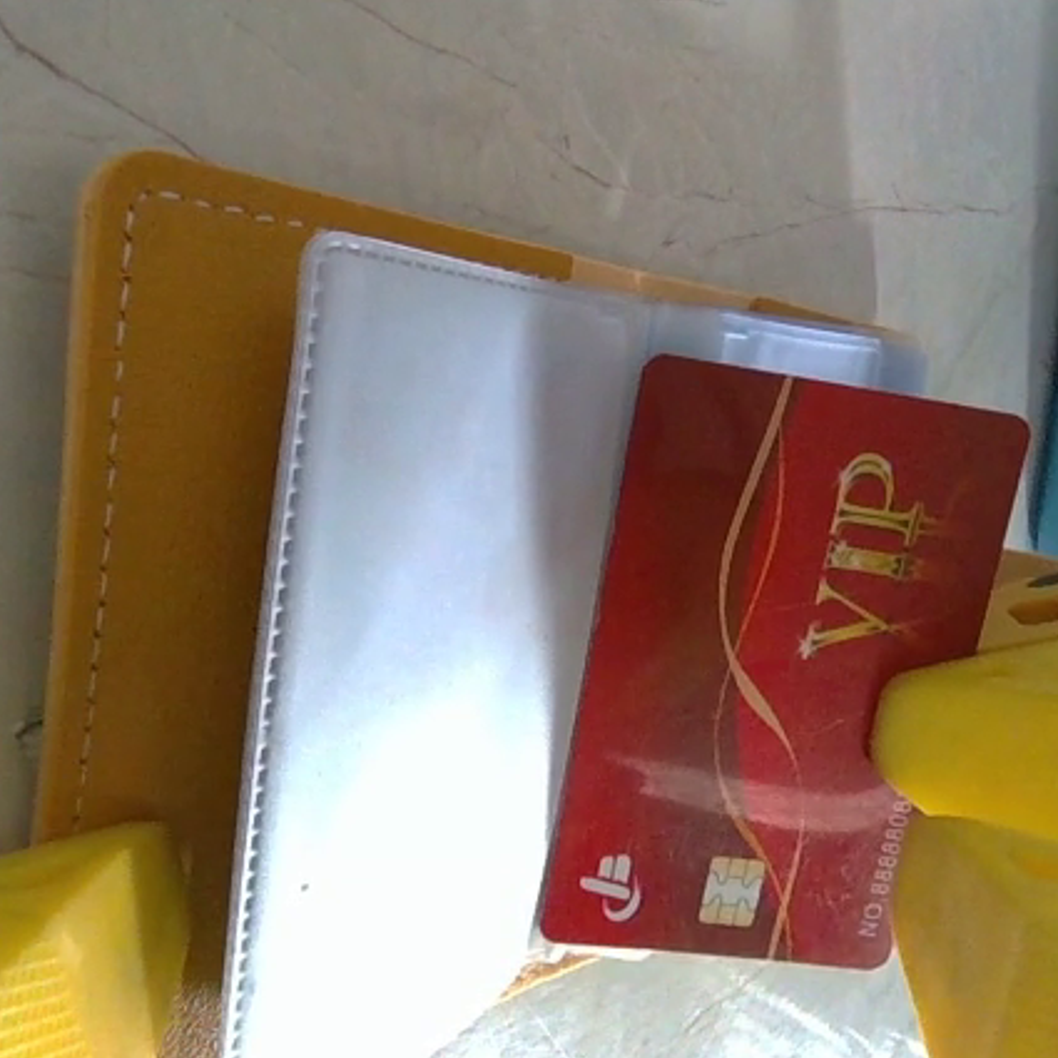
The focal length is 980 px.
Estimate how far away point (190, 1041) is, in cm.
9.6
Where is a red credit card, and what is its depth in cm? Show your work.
Position in the image: (807, 536)
Edges: (729, 954), (838, 387)
Apparent span = sqrt((838 - 729)**2 + (954 - 387)**2) = 577 px
True span ~ 8.3 cm
Distance from the camera = focal length * true span / apparent span = 980 * 8.3 / 577 = 14.1 cm
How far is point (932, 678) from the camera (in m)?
0.134
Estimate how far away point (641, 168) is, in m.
0.131
